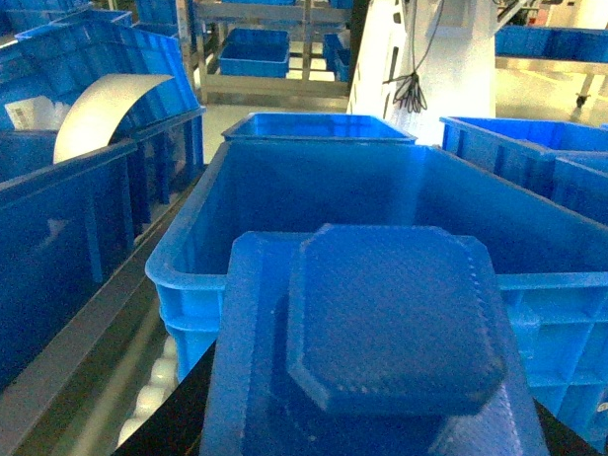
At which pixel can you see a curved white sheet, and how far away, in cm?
(106, 108), 53.6 cm

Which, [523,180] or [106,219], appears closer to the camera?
[106,219]

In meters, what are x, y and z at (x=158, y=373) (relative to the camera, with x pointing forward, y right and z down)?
(0.376, -0.138, 0.138)

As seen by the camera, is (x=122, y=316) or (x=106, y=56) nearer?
(x=122, y=316)

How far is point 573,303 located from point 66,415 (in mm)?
390

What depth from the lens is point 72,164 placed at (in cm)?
41.7

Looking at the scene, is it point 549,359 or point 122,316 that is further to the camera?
point 122,316

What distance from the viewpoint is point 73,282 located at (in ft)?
1.473

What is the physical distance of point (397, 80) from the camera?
1.323 m

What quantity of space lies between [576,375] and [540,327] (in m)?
0.052

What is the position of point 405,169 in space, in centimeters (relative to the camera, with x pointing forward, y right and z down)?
(61.6, 15.7, -9.1)

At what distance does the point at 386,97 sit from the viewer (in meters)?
1.368

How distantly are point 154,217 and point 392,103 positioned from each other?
3.078ft

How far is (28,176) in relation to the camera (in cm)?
36.0

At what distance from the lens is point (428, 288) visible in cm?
6.3

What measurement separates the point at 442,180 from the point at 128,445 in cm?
54.5

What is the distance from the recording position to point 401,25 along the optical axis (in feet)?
4.274

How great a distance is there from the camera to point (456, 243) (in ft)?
0.226
